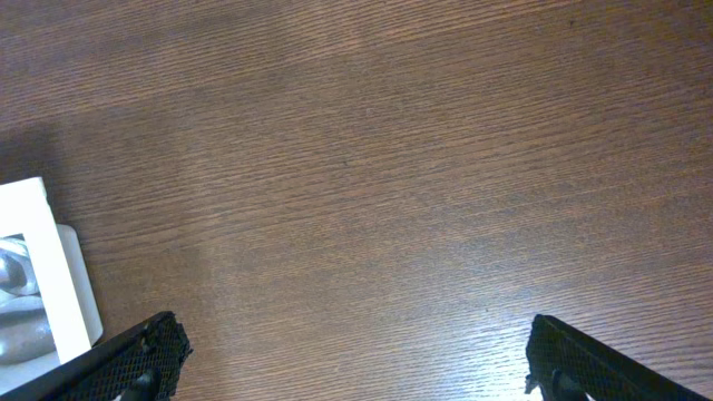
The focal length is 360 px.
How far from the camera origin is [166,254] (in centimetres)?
25.5

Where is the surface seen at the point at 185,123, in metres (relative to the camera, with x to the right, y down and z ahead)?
(-0.117, -0.053, 0.252)

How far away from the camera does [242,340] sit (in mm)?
255

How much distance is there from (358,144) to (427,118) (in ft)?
0.165

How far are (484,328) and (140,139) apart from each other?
274 millimetres

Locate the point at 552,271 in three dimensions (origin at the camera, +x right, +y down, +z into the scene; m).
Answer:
(0.137, 0.050, 0.248)

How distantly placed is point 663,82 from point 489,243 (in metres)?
0.159

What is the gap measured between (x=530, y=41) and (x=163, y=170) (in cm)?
26.9

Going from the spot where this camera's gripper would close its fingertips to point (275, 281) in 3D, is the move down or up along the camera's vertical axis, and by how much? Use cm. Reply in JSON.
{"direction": "down", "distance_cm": 2.3}

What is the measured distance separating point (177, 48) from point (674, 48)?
0.339 metres

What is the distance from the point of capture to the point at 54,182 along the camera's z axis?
0.839ft

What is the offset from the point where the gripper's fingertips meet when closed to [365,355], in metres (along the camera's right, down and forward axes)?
(0.009, 0.075, 0.158)

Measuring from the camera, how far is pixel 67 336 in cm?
21.0

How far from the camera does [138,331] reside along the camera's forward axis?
0.078m

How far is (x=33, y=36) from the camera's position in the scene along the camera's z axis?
25.3 cm

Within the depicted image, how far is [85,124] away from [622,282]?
391 millimetres

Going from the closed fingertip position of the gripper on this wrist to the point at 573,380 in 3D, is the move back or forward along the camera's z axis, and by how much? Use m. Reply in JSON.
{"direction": "back", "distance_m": 0.019}

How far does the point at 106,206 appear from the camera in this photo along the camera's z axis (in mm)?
255

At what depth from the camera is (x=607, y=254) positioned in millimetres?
246

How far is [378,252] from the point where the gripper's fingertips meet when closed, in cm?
15.7

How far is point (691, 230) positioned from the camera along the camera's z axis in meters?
0.244

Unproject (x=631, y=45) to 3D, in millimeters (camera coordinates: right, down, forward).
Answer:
(188, -104, 242)
